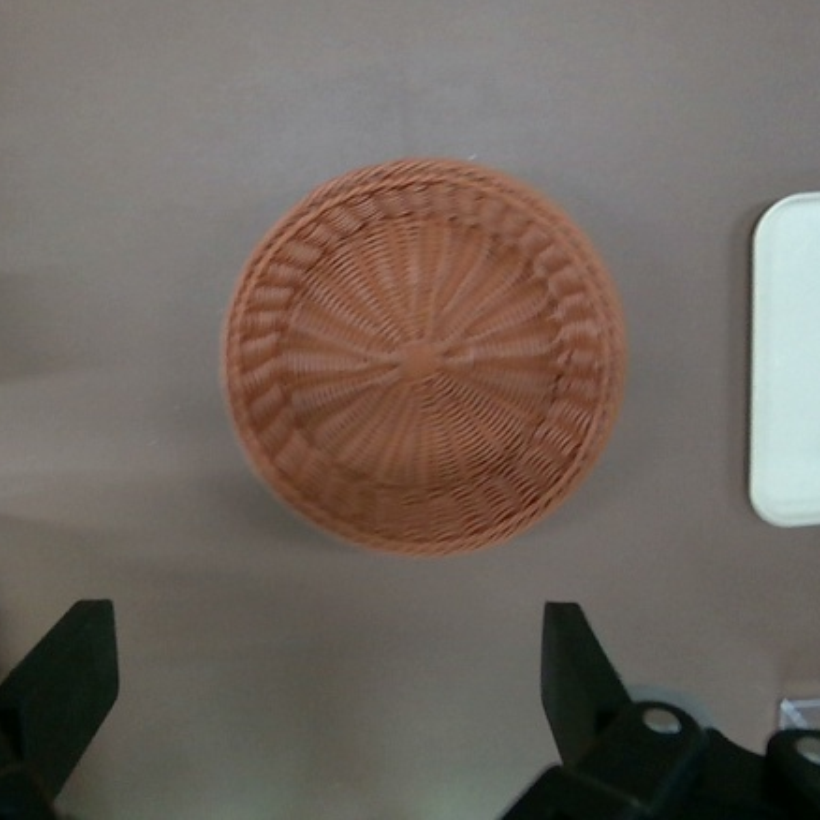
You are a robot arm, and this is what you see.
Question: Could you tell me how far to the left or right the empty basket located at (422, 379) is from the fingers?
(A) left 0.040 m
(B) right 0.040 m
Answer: (B) right 0.040 m

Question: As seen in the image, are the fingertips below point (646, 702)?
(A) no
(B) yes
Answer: (A) no

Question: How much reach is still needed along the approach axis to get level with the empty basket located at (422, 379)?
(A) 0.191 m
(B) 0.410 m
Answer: (B) 0.410 m

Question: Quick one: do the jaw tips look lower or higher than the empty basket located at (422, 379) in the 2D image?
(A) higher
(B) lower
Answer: (B) lower

